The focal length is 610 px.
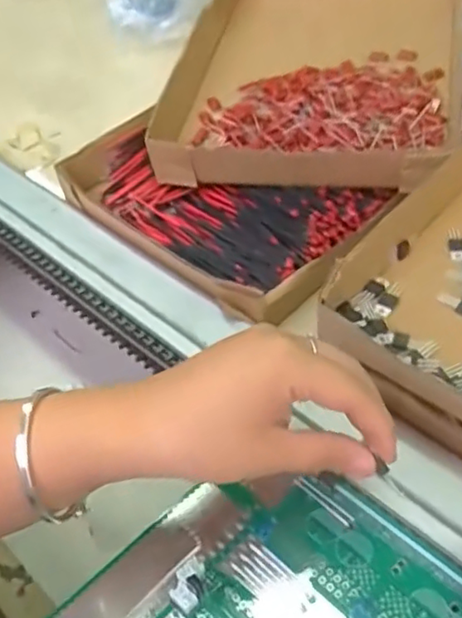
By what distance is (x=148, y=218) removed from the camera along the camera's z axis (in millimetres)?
483

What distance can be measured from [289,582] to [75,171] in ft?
1.22

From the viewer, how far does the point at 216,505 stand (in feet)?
1.05

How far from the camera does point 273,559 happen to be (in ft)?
0.97

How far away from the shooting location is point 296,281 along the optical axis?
0.40 m

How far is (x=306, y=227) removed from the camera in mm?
430

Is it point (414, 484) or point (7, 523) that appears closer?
point (7, 523)

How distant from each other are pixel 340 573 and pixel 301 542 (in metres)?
0.02

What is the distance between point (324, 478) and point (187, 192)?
264 mm

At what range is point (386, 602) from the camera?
0.908ft

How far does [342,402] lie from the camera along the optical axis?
25.3 centimetres

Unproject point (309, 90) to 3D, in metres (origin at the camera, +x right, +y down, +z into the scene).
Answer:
(0.065, -0.179, 0.522)

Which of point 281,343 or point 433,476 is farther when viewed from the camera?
point 433,476

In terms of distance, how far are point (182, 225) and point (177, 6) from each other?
1.180 feet

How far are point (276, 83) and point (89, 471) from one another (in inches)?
15.69

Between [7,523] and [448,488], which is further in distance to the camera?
[448,488]

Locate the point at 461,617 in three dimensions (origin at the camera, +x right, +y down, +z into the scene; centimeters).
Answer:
(10.6, 14.2, 27.1)

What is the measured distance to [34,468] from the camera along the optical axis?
252 mm

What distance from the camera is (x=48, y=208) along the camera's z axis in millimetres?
498

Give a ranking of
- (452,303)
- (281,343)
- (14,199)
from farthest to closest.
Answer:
(14,199), (452,303), (281,343)

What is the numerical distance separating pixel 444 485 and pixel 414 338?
0.270 feet

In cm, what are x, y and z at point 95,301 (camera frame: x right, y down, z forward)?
(-9.7, -0.5, 44.6)

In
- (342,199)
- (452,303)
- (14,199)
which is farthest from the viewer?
(14,199)
